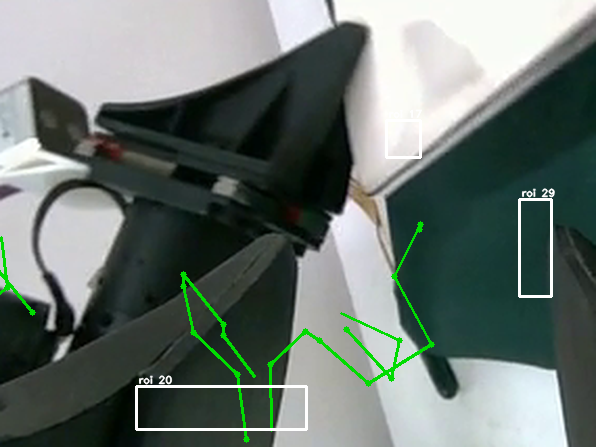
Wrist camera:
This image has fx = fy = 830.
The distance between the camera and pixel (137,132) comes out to 360 mm.
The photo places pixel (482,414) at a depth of 446 mm.
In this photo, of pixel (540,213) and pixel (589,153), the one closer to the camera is pixel (589,153).
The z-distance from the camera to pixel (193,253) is 344 mm.
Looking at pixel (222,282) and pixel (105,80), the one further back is pixel (105,80).
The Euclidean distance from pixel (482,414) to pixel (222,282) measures 355 mm.
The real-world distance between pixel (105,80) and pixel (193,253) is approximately 499 mm.
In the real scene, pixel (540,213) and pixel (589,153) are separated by 49 mm, point to point.
